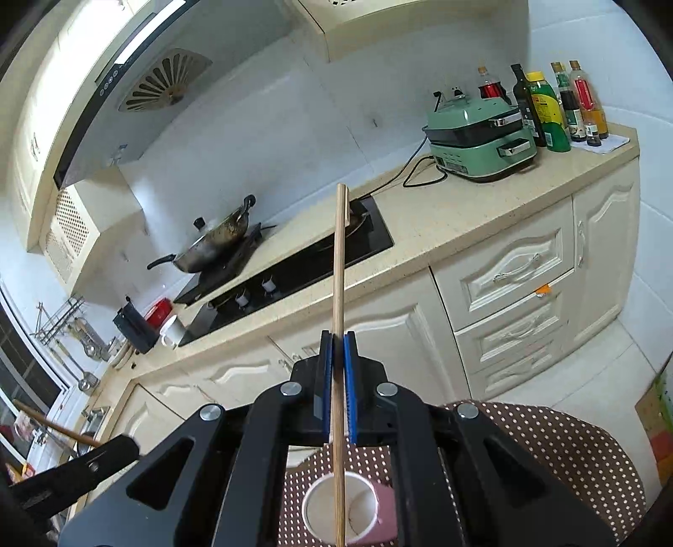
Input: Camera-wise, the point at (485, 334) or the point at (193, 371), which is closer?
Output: The point at (485, 334).
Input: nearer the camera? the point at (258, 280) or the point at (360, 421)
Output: The point at (360, 421).
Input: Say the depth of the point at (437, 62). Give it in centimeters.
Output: ~66 centimeters.
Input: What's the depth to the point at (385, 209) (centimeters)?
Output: ~72 centimeters.
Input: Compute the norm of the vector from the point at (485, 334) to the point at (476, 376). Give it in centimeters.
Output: ~20 centimeters.
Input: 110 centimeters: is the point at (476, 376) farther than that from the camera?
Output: No.
